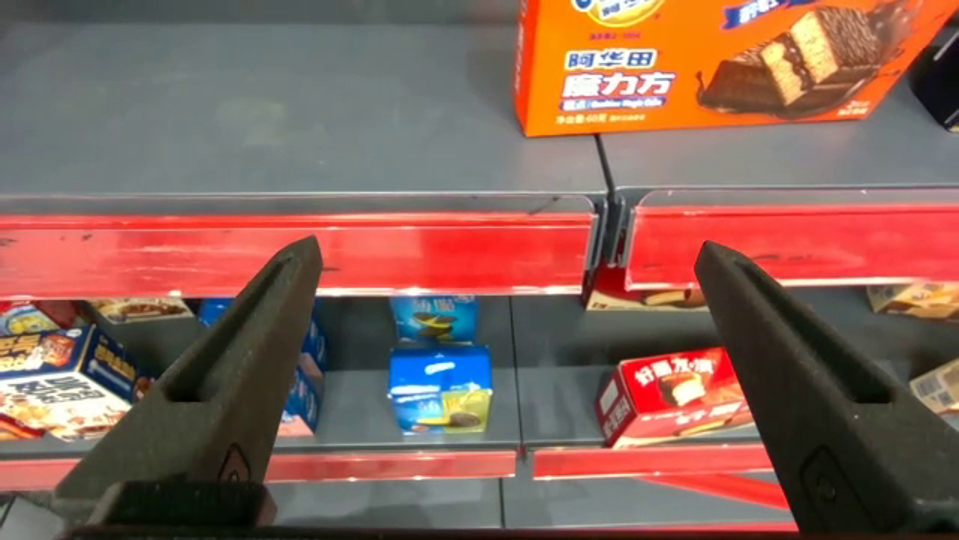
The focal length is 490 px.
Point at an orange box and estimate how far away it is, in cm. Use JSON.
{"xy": [634, 65], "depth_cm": 21.5}
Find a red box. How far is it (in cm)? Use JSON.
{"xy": [670, 398], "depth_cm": 48.9}
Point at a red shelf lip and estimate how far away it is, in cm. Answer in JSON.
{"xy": [27, 474], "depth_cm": 54.7}
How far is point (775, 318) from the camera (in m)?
0.095
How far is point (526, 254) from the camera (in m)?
0.229
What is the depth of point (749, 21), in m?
0.203
